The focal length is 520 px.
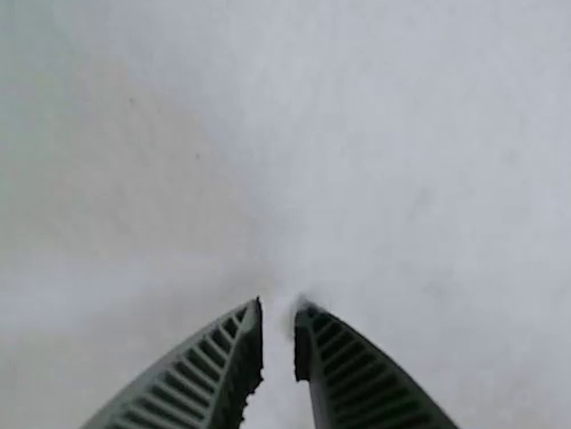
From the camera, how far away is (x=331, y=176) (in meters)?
0.14

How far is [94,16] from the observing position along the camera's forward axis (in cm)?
13.4

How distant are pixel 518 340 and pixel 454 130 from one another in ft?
0.20

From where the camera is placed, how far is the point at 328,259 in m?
0.14

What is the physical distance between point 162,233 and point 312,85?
0.06m

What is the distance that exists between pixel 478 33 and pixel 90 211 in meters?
0.11

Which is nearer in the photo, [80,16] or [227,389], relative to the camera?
[227,389]

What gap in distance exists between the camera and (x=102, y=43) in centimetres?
13.4

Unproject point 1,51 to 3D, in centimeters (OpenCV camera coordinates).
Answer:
(-7.2, -4.1, 13.4)

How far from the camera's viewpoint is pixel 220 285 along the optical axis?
14.0cm

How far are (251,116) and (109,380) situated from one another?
0.267 ft

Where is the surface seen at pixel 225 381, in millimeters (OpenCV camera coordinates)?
(-11, 32, 98)

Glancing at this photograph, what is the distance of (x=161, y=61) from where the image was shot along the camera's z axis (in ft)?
0.44

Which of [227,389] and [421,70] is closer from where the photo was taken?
[227,389]

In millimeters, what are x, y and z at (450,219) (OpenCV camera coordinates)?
(44, 1, 139)

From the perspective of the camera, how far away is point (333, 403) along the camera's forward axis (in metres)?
0.10

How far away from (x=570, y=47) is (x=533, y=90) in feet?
0.05

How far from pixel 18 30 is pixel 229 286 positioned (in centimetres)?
8.5

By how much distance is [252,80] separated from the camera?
0.14 meters

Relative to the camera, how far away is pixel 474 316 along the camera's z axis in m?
0.14
